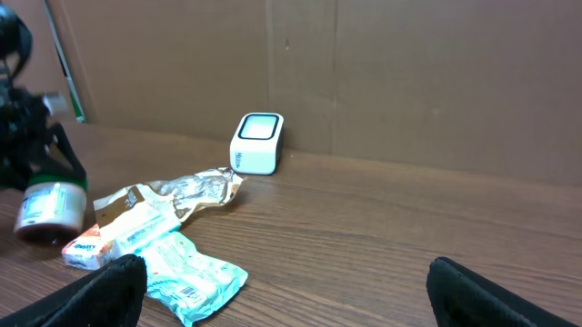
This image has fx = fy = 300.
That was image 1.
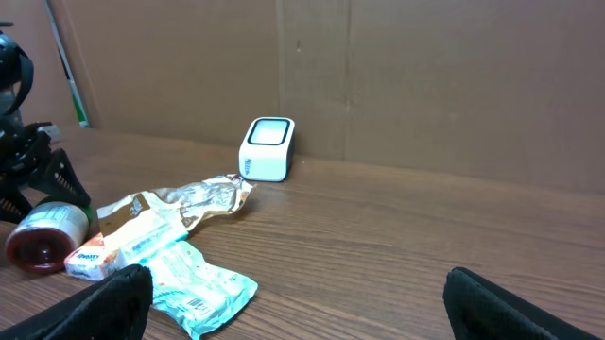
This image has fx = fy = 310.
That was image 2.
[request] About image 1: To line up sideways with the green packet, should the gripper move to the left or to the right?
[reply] left
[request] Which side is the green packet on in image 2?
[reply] left
